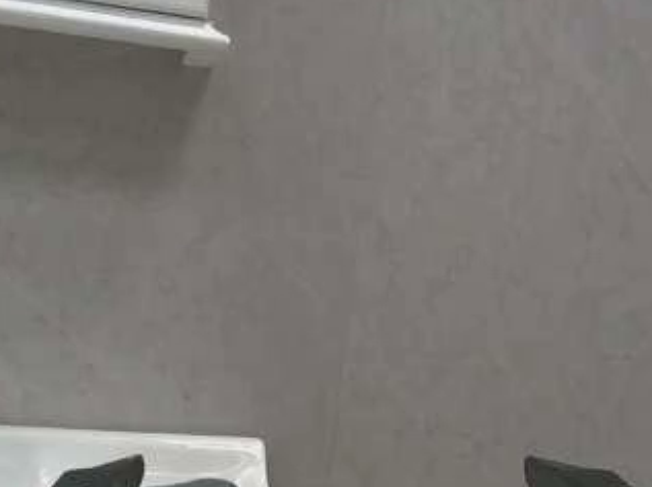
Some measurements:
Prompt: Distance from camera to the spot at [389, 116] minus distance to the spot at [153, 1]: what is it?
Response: About 172 millimeters.

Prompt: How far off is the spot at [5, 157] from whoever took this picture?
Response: The camera is 735 millimeters from the spot at [5, 157].

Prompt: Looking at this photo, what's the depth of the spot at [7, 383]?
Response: 754 millimeters.

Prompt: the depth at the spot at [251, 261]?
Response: Estimated at 800 millimeters.

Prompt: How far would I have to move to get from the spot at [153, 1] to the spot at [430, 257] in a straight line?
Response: They're about 379 millimeters apart.

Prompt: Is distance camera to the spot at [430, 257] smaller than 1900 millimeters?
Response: Yes

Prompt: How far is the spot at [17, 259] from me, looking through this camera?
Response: It's 746 millimeters away.

